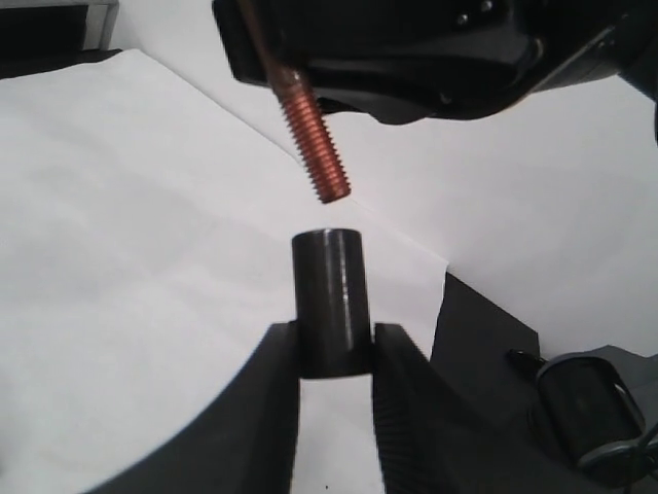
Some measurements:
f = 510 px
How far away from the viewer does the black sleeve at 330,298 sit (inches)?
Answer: 4.5 inches.
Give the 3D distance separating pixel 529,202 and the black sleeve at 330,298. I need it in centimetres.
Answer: 58.0 centimetres.
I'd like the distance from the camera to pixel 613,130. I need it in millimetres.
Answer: 565 millimetres.
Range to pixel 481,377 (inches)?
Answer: 22.9 inches.
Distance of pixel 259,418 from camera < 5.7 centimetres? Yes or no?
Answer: No.
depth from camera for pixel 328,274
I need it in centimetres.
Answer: 11.5 centimetres.
